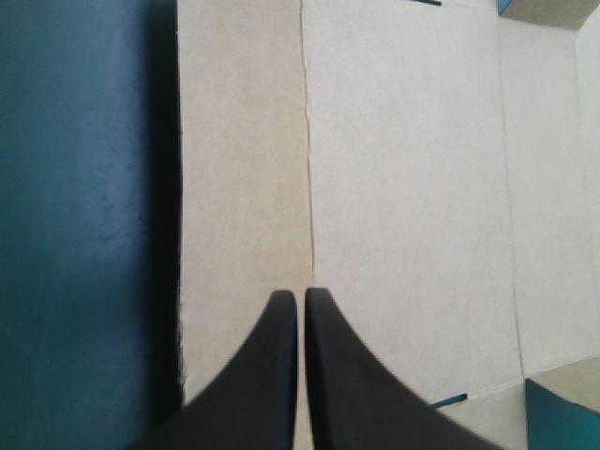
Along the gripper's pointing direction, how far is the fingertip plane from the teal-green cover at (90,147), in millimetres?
121 mm.

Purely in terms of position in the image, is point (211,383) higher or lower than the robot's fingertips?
Lower.

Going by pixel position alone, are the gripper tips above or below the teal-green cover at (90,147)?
Below.

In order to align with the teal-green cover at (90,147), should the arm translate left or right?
Left.

